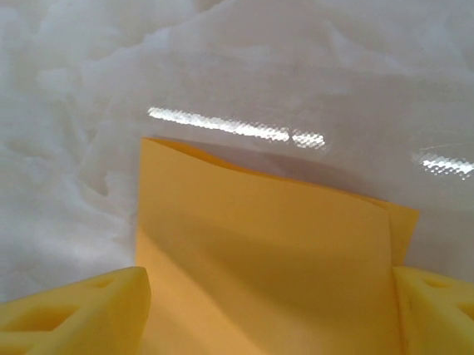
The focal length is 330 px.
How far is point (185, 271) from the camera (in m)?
0.113
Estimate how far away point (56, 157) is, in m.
0.125
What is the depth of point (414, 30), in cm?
9.0
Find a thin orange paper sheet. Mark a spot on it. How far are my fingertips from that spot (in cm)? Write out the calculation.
Where the fingertips would meet: at (268, 282), depth ~ 9.3 cm
Thin orange paper sheet: at (264, 263), depth ~ 10.3 cm
Forward = object depth - fingertip depth = 10.3 - 9.3 = 1.0 cm
Right of the fingertips ~ -0.1 cm
Down from the fingertips ~ -0.2 cm
Straight-line distance = sqrt(forward**2 + right**2 + down**2) = sqrt(1.0**2 + (-0.1)**2 + (-0.2)**2) = 1.0 cm
